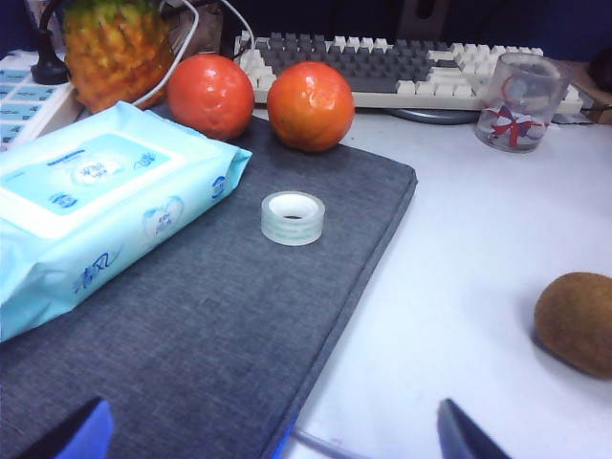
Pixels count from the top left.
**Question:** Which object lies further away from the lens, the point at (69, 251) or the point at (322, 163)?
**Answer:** The point at (322, 163).

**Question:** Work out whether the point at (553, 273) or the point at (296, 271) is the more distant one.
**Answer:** The point at (553, 273).

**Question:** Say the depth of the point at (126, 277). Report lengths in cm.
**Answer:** 26.7 cm.

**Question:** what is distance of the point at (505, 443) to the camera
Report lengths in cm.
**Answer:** 23.5 cm.

